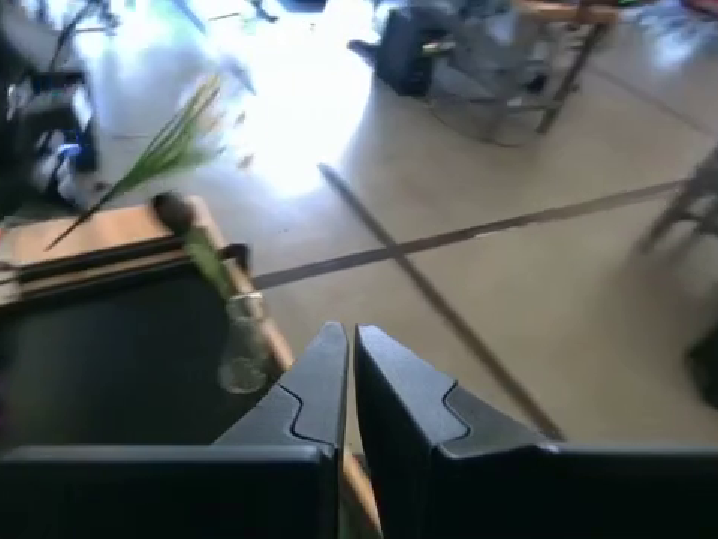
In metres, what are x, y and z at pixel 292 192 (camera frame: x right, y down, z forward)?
(-0.335, -0.385, 2.403)

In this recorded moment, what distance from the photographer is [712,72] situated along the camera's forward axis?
5.40 m

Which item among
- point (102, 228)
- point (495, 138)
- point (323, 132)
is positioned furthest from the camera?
point (495, 138)

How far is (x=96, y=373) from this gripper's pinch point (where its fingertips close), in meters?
0.61

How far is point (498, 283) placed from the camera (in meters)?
2.25

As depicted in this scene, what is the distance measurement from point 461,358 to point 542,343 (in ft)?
1.28

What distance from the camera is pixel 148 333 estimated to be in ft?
2.17

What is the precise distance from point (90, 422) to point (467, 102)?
11.704 ft

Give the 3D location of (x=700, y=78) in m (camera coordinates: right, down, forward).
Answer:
(3.399, -1.906, 5.116)

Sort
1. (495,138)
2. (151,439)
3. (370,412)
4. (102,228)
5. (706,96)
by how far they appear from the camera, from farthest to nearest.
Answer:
(706,96), (495,138), (102,228), (151,439), (370,412)

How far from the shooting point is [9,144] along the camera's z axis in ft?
1.39

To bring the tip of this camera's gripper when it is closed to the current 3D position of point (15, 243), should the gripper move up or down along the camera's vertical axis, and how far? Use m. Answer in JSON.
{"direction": "up", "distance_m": 0.058}

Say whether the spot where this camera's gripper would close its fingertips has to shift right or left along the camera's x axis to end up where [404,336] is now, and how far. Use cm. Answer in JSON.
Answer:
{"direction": "right", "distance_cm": 17.1}

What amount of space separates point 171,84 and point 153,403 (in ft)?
9.32

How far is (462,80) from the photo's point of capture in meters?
3.67

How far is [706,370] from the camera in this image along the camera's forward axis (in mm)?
2065

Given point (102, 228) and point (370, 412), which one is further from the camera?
point (102, 228)

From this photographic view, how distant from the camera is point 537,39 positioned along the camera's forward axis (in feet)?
9.69

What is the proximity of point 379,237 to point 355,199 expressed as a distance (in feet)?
0.96

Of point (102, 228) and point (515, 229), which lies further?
point (515, 229)

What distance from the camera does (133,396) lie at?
0.59 metres

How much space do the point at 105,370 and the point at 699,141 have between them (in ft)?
15.12

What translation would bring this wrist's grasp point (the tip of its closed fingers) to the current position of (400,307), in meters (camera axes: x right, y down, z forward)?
(0.162, 0.136, 1.886)

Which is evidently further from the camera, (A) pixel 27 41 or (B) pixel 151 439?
(B) pixel 151 439

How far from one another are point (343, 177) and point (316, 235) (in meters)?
0.53

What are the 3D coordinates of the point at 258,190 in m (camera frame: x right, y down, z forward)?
(-0.499, -0.387, 2.350)

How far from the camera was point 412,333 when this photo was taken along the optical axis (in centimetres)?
191.7
